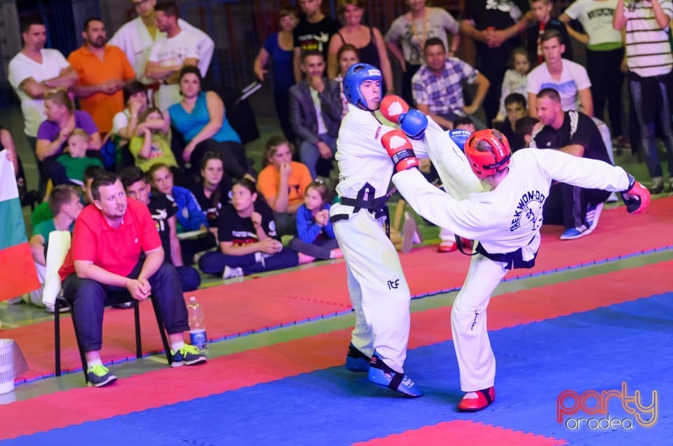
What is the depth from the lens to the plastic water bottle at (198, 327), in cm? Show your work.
Opposite edges: (192, 296), (200, 350)
True span parallel to the image plane ≈ 36.5 cm
Span in the image = √((200 - 192)² + (350 - 296)²) = 55 px
Focal length ≈ 1690 px
Distance from the camera = focal length × true span / span in the image = 1690 × 36.5 / 55 = 1121.5 cm
